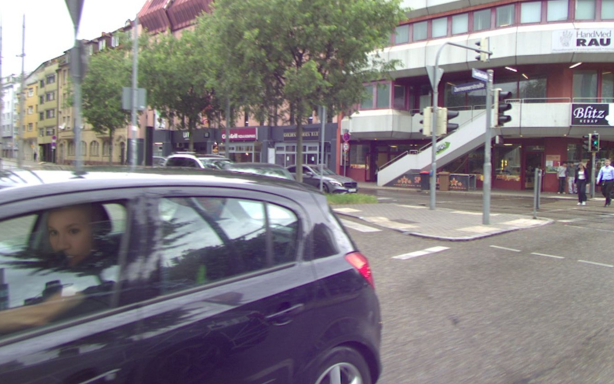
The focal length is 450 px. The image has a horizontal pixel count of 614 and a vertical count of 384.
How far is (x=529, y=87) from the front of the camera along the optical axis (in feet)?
86.3

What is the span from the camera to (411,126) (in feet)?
96.4

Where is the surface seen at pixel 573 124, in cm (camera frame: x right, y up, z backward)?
(1351, 332, -2314)

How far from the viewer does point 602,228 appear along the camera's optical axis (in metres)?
10.5

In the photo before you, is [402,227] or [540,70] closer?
[402,227]

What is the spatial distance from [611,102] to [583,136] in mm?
3495

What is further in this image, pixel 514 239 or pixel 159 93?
pixel 159 93

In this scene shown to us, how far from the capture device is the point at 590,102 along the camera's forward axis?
22.6m

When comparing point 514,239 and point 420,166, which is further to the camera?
point 420,166

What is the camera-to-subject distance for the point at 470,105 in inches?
1132

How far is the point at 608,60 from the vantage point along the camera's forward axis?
23.5 metres

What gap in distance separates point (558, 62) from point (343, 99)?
14.7m

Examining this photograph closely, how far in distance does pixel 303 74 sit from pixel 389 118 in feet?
51.4

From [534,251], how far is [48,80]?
3061 inches

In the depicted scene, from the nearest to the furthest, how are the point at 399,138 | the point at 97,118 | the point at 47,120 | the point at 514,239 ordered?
the point at 514,239
the point at 97,118
the point at 399,138
the point at 47,120

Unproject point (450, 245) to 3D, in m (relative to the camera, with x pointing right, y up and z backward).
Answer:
(2.59, -0.92, -8.28)

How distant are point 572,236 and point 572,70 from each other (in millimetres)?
19389

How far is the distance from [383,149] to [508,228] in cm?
2863

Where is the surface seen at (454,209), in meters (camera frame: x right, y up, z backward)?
(4.52, -0.50, -14.00)

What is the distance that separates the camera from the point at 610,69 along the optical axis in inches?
1014

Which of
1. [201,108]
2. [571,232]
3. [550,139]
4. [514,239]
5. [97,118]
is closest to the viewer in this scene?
[514,239]

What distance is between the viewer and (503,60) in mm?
24445

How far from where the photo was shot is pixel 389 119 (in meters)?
28.6
